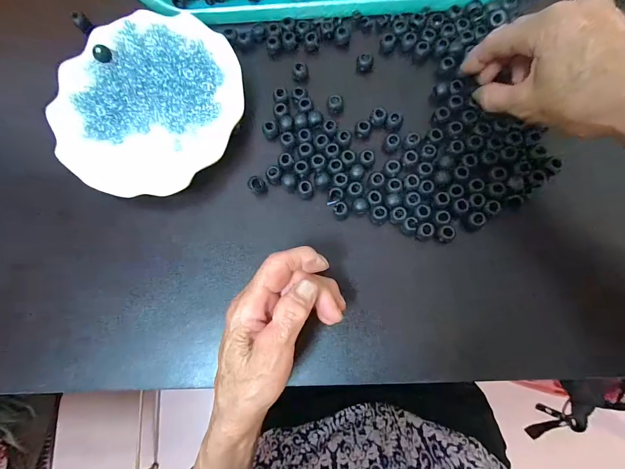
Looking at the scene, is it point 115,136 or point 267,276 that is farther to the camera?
point 115,136

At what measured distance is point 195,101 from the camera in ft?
1.002

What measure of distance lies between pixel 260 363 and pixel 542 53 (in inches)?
10.78

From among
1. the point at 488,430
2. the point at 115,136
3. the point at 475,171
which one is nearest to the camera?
the point at 475,171

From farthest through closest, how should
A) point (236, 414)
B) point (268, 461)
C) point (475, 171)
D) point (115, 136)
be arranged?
point (268, 461)
point (115, 136)
point (475, 171)
point (236, 414)

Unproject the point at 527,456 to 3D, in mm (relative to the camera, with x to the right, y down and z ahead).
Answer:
(398, 413, 591)

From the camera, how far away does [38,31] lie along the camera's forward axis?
465mm

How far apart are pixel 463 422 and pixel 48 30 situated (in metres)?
0.849

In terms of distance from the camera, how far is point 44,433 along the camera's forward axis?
0.614m

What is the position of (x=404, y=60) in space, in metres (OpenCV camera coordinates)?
(0.091, -0.175, 0.322)

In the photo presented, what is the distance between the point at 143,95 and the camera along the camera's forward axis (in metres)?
0.312

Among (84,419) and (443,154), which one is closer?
(443,154)

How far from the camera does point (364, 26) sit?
0.318 metres

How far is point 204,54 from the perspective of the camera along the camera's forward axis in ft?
1.004

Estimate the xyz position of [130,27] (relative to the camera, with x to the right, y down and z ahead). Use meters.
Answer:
(-0.182, -0.206, 0.316)

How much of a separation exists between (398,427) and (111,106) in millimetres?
448

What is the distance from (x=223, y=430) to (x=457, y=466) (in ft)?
0.678

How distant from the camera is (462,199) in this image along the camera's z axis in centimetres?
27.4

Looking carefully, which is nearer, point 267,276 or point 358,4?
point 267,276

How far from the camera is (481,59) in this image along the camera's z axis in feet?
0.868

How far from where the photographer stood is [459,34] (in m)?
0.301

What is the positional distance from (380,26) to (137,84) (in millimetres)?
247

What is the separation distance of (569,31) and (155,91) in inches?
13.08
